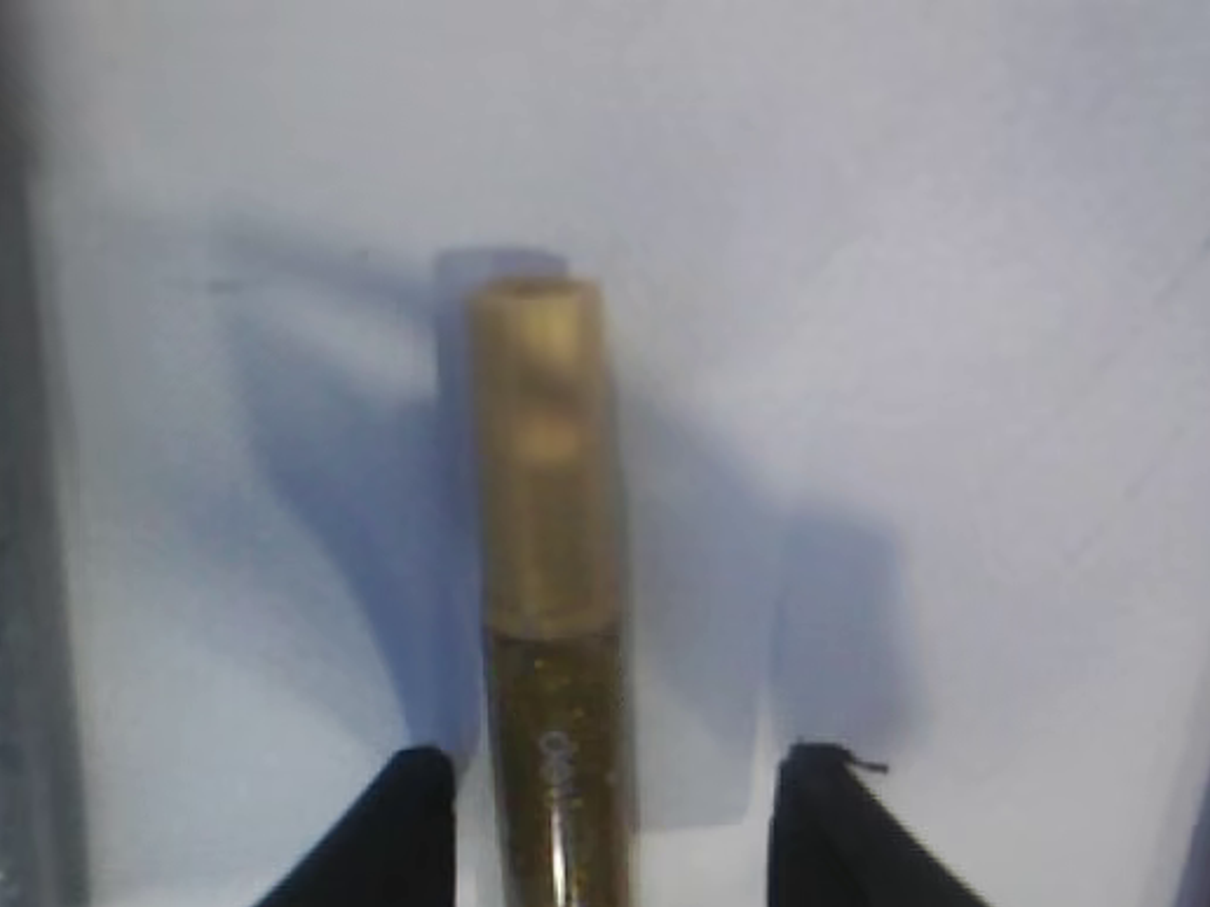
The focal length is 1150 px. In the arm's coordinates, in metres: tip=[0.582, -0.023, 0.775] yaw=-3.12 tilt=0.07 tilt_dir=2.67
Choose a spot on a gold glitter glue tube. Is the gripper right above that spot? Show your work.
Gold glitter glue tube: at (549, 704)
Where the gripper would land: (613, 828)
Offset right in the image: about -0.007 m
Offset up in the image: about 0.018 m
Image right, in the arm's axes = (cos(yaw), sin(yaw)) = (cos(-3.12), sin(-3.12)) = (-1.000, -0.022)
Image up, in the arm's axes = (-sin(yaw), cos(yaw)) = (0.022, -1.000)
Move = offset right * image right + offset up * image up = -0.007 * (-1.000, -0.022) + 0.018 * (0.022, -1.000) = (0.007, -0.018) m
New position = tip + move = (0.582, -0.023) + (0.007, -0.018) = (0.589, -0.041) m
Length of the move = sqrt(0.007^2 + (-0.018)^2) = 0.019 m
Lined up (within 0.02 m)? 0.019 < 0.02, so yes
